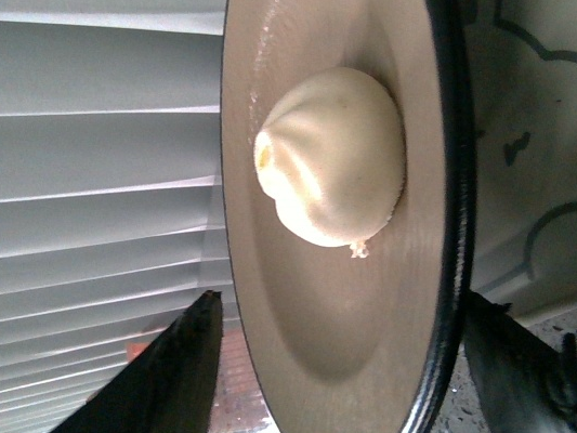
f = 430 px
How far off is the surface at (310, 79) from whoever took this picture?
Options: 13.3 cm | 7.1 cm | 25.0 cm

13.3 cm

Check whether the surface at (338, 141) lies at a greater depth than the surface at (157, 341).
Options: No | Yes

Yes

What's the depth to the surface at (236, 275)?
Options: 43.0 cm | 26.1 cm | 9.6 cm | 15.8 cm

26.1 cm

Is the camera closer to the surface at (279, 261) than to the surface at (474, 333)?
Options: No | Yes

No

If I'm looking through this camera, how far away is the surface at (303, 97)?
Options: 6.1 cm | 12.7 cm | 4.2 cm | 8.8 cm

12.7 cm

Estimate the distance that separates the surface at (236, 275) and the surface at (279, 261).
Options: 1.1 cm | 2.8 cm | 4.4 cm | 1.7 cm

4.4 cm

